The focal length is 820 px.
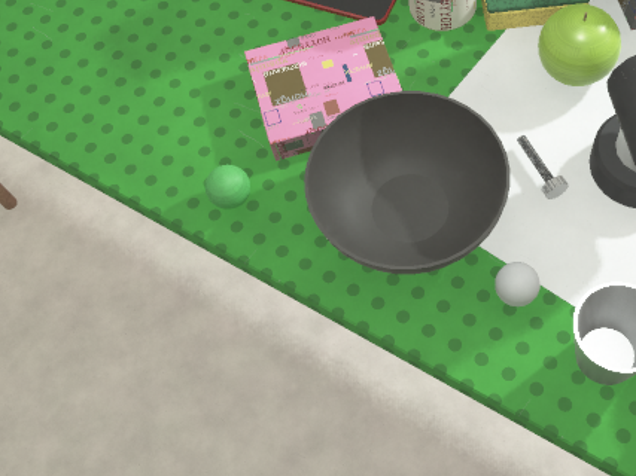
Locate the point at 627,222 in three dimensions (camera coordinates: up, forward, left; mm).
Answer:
(14, 746, -291)

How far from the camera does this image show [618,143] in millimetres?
730

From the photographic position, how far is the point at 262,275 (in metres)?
0.785

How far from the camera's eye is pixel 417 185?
0.791 meters

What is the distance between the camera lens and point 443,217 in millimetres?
772

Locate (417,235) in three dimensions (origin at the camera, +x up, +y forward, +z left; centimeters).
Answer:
(0.2, 76.8, -9.4)

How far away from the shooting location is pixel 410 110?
78.2cm

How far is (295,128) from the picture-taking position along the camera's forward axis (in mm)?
807

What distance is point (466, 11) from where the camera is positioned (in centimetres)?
85.3

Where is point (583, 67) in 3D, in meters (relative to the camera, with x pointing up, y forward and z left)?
(0.165, 0.767, -0.256)

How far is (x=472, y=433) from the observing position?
141.7cm

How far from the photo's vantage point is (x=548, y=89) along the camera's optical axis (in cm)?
82.2
